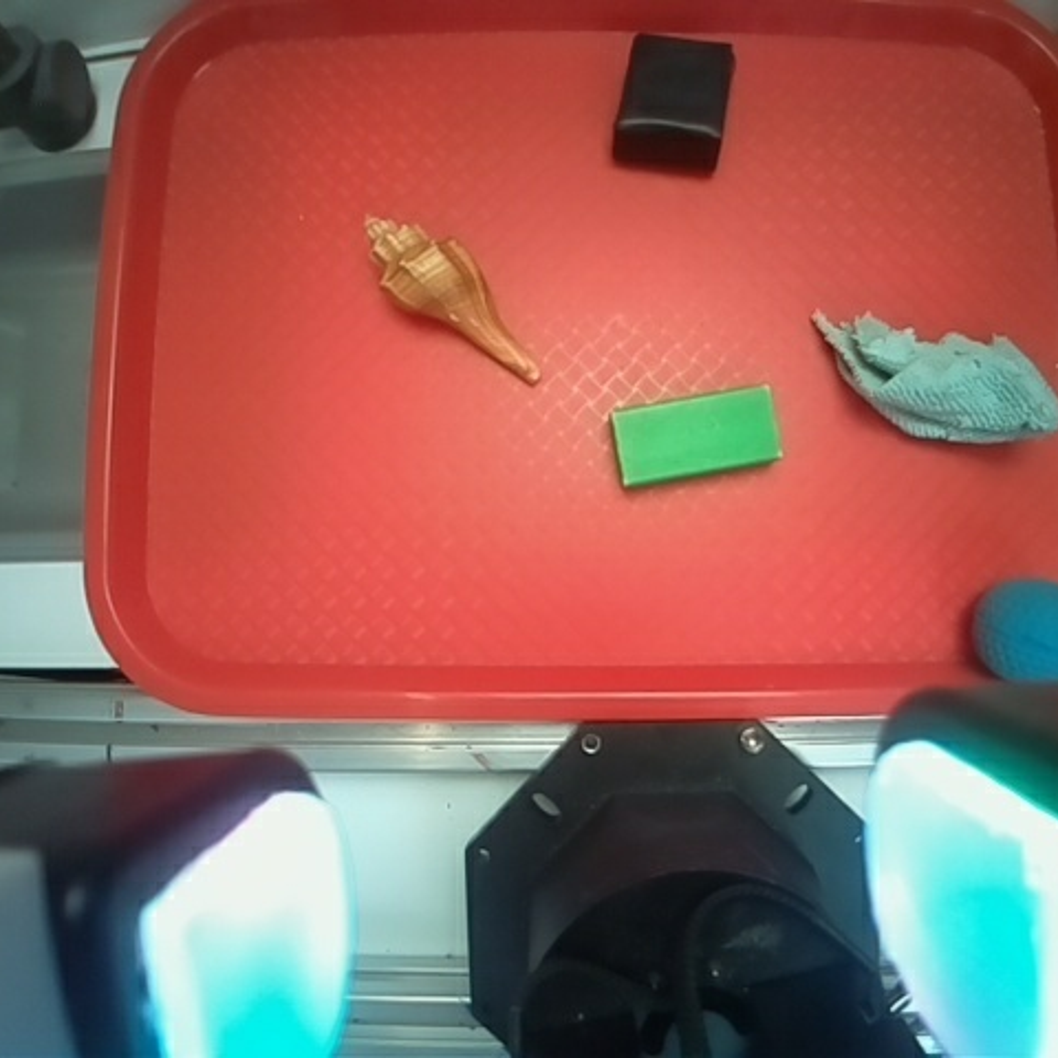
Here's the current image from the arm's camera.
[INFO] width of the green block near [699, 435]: 3.0 cm.
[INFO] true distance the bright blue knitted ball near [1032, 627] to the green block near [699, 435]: 13.9 cm.
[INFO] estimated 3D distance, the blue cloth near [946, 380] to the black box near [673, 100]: 15.4 cm.
